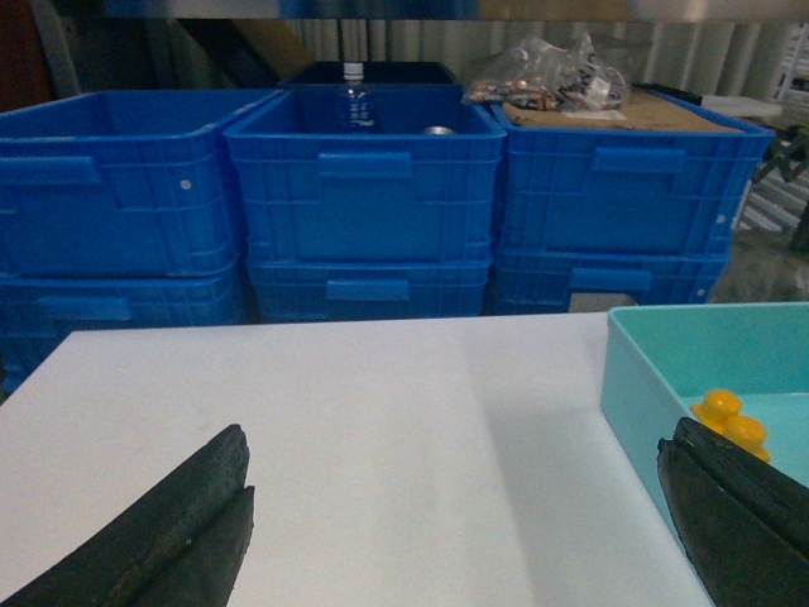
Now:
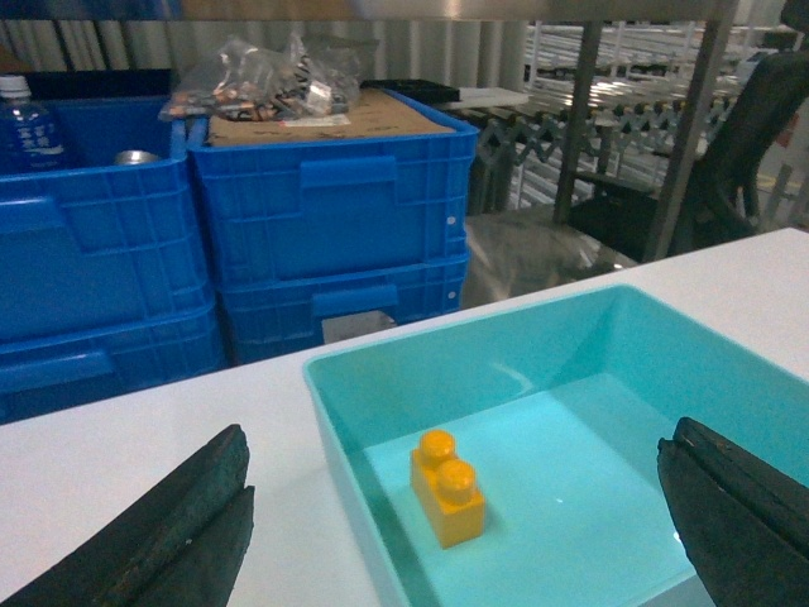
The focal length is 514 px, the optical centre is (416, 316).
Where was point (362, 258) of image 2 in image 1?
[624, 242]
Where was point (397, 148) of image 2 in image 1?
[686, 143]
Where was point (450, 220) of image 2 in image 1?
[720, 219]
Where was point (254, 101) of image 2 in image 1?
[542, 93]
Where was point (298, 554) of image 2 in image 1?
[583, 463]
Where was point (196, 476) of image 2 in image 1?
on the gripper
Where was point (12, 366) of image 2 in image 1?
[343, 281]
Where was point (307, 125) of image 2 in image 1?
[587, 117]
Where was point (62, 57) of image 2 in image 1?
[338, 50]
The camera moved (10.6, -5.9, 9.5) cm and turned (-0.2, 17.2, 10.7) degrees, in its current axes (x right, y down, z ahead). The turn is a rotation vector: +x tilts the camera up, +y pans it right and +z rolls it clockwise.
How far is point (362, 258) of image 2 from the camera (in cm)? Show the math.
In image 1: (624, 242)
Lens distortion: small
With the camera's turn undone = (624, 242) rotated by (0.2, -17.2, -10.7) degrees = (444, 224)
Shift in x = 444 - 362 = 82 px
Pixels from centre = 444 - 416 = 28 px
Depth = (focal length * move right - pixels from centre * move ahead) / shift = (514 * 10.6 - 28 * 9.5) / 82 = (5448.4 - 266) / 82 = 5182.4 / 82 = 63.2 cm
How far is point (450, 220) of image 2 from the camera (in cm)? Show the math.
In image 1: (720, 219)
Lens distortion: small
With the camera's turn undone = (720, 219) rotated by (0.2, -17.2, -10.7) degrees = (519, 193)
Shift in x = 519 - 450 = 69 px
Pixels from centre = 519 - 416 = 103 px
Depth = (focal length * move right - pixels from centre * move ahead) / shift = (514 * 10.6 - 103 * 9.5) / 69 = (5448.4 - 978.5) / 69 = 4469.9 / 69 = 64.8 cm
